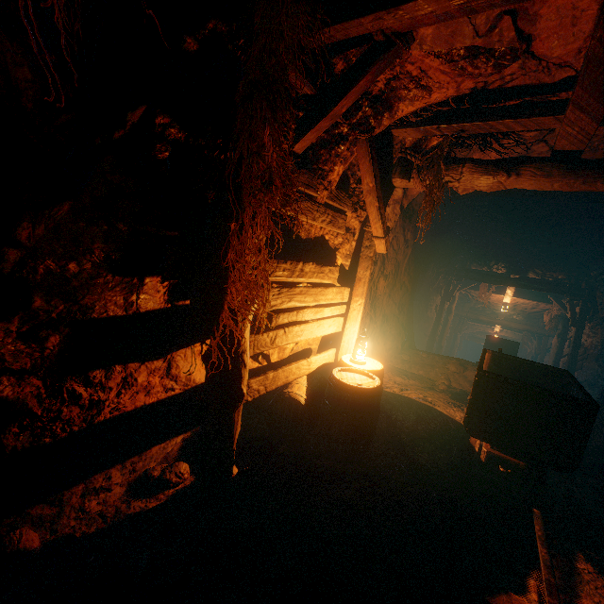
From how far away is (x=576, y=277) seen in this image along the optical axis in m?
10.4

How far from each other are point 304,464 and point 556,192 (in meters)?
7.18

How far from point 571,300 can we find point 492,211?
487 cm

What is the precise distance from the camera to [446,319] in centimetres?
1424

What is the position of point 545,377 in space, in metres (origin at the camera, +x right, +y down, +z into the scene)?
(3.37, 1.05, 4.18)

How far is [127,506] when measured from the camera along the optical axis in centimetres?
264

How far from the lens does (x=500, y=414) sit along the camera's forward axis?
10.8 feet

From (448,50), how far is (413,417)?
4.78m

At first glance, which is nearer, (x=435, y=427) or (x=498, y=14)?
(x=498, y=14)

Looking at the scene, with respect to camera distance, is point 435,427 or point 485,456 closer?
point 485,456

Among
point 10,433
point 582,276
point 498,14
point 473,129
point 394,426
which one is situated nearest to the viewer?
point 10,433

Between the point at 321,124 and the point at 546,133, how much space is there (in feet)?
10.8

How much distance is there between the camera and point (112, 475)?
2643mm

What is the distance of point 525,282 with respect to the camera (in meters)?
10.7

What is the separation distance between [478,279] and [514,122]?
957cm

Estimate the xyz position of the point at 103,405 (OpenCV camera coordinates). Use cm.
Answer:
(-159, 83, 242)

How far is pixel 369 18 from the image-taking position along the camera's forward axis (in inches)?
81.0

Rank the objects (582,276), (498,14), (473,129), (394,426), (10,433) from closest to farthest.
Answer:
(10,433) → (498,14) → (473,129) → (394,426) → (582,276)

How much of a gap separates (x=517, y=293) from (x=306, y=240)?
43.0 ft

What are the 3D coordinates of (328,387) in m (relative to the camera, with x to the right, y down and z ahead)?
(0.33, 1.04, 3.68)

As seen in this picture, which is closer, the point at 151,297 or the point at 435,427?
the point at 151,297

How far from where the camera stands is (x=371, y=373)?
13.2ft

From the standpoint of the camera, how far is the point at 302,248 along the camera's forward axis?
3.74 meters
